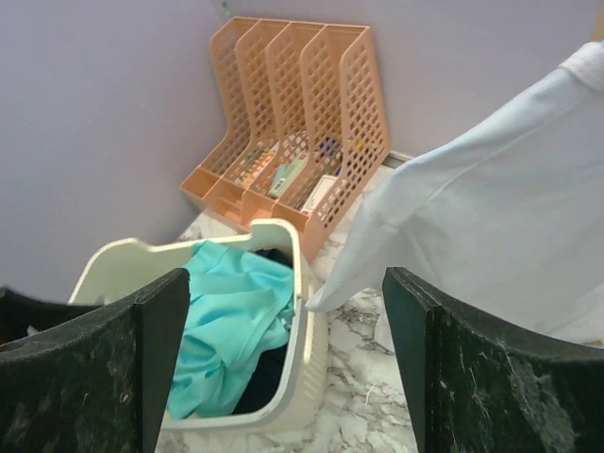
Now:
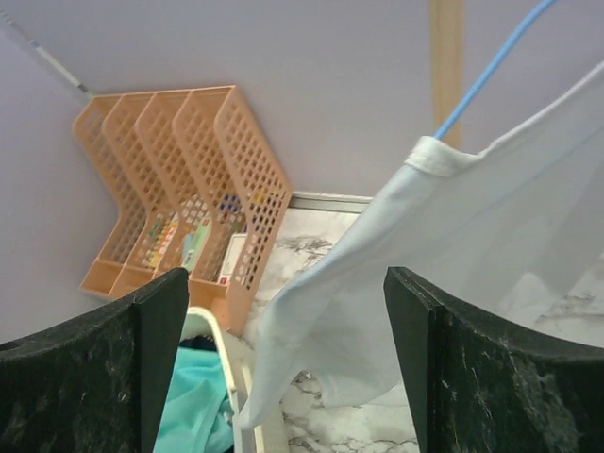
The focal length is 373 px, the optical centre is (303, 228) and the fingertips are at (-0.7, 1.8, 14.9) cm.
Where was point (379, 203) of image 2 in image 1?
[519, 101]
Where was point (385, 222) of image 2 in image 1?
[520, 122]
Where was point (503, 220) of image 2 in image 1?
out of view
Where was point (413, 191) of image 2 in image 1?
[558, 97]
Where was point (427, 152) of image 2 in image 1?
[586, 56]
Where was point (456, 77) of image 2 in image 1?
out of view
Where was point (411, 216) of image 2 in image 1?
[545, 126]
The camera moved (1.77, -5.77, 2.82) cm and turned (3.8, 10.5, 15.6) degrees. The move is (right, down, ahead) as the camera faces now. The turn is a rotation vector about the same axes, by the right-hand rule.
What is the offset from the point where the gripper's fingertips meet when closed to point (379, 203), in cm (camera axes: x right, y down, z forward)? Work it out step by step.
Same point in image 1: (519, 101)
Lens distortion: small
Without the rotation = (519, 101) rotated by (-3.8, -10.5, -15.6) degrees = (399, 97)
Parallax in y = 97 - 203 = -106 px
Pixels from centre = 97 - 228 = -131 px
Depth = (focal length · move down - pixels from centre · move ahead) / parallax = (373 · (-5.77) - (-131) · 2.82) / (-106) = (-2152.21 - (-369.42)) / (-106) = -1782.79 / (-106) = 16.8 cm
Right of the camera = (x - centre x) · depth / focal length = (379 - 303) · 16.8 / 373 = 3.4 cm
Down from the camera = (y - centre y) · depth / focal length = (203 - 228) · 16.8 / 373 = -1.1 cm
From the fingertips = (right, down, depth) - fingertips = (3.4, -1.1, 16.8) - (-0.7, 1.8, 14.9) = (4.1, -2.9, 1.9) cm
Is that point where the fingertips would close? no
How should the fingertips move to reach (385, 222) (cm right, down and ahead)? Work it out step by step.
Same point in image 1: (520, 122)
Lens distortion: small
Without the rotation = (520, 122) rotated by (-3.8, -10.5, -15.6) degrees = (405, 115)
Parallax in y = 115 - 222 = -107 px
Pixels from centre = 115 - 228 = -113 px
Depth = (focal length · move down - pixels from centre · move ahead) / parallax = (373 · (-5.77) - (-113) · 2.82) / (-107) = (-2152.21 - (-318.66)) / (-107) = -1833.55 / (-107) = 17.1 cm
Right of the camera = (x - centre x) · depth / focal length = (385 - 303) · 17.1 / 373 = 3.8 cm
Down from the camera = (y - centre y) · depth / focal length = (222 - 228) · 17.1 / 373 = -0.3 cm
From the fingertips = (right, down, depth) - fingertips = (3.8, -0.3, 17.1) - (-0.7, 1.8, 14.9) = (4.5, -2.1, 2.2) cm
Is that point where the fingertips would close? no
